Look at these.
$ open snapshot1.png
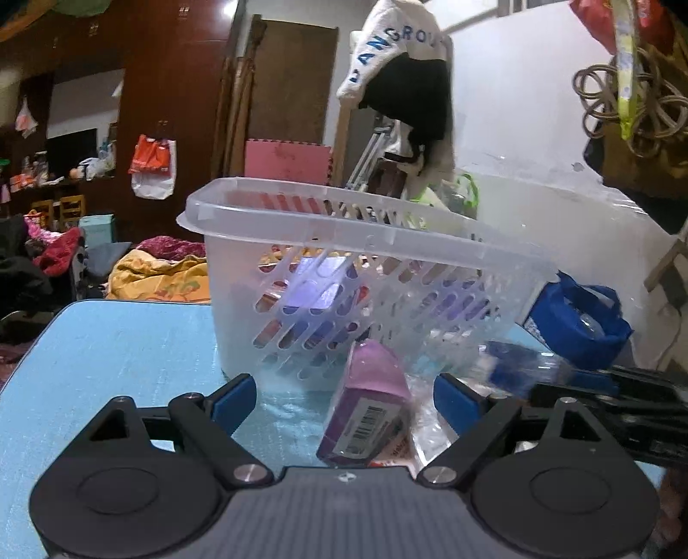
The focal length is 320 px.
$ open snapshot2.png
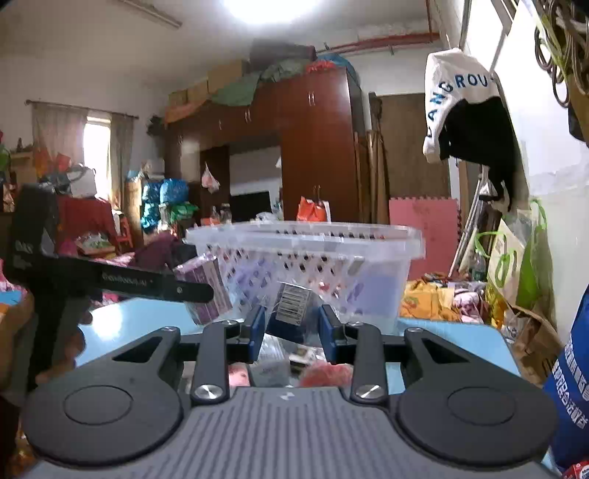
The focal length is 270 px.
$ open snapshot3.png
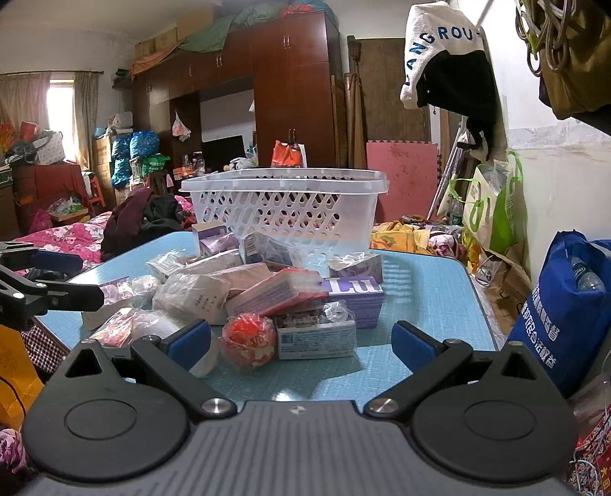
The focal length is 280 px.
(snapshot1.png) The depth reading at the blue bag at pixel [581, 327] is 21.2 in.
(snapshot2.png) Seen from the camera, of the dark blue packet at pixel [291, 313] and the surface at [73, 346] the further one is the surface at [73, 346].
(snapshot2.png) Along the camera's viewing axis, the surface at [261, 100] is 107.9 in out.
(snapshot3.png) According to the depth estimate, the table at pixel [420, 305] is 12.0 in from the camera.
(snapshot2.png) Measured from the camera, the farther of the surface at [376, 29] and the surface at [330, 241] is the surface at [376, 29].
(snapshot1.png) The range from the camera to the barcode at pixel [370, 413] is 5.9 in.
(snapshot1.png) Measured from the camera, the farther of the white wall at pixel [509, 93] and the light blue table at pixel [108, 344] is the white wall.
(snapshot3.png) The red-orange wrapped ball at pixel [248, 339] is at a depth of 7.8 in.
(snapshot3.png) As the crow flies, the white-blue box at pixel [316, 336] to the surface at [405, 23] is 132.8 in.
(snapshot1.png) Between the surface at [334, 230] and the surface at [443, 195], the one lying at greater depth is the surface at [443, 195].
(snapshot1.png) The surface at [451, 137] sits 45.7 in from the camera.
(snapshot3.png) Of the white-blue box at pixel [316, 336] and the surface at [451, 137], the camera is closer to the white-blue box at pixel [316, 336].
